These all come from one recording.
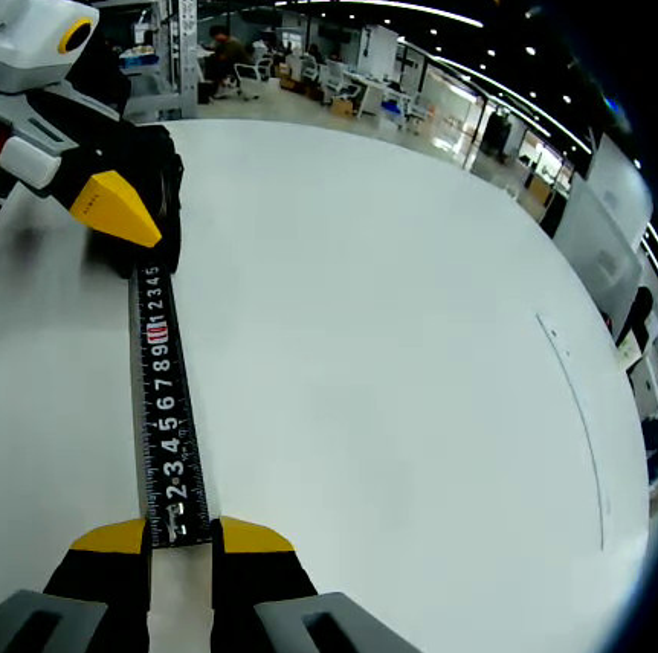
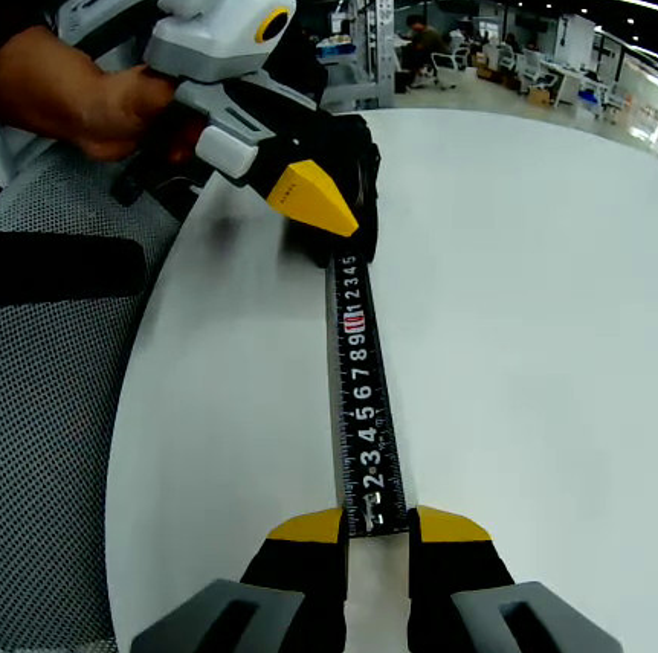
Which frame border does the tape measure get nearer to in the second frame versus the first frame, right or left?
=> right
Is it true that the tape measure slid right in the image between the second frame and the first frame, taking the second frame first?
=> no
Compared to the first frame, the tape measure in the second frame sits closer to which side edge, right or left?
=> right
